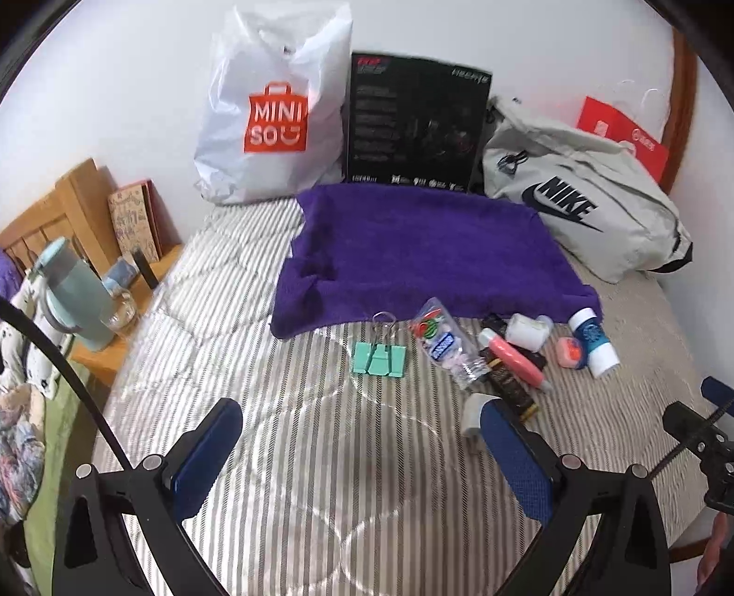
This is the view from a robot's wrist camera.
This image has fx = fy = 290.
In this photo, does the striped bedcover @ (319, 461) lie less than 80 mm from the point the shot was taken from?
No.
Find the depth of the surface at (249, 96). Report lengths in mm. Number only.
292
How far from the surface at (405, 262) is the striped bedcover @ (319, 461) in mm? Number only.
229
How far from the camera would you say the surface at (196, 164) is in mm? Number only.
368
